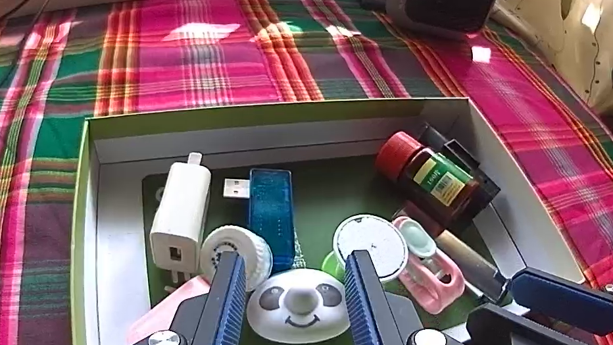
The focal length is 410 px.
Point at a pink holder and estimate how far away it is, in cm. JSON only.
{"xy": [431, 278], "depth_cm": 17.8}
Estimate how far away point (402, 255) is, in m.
0.170
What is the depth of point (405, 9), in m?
0.375
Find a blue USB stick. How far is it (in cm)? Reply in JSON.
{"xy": [270, 215], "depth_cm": 19.4}
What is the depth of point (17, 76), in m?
0.261
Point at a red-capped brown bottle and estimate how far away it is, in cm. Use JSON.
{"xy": [428, 172], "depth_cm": 21.3}
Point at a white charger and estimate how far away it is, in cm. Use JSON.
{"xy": [181, 215], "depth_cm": 16.6}
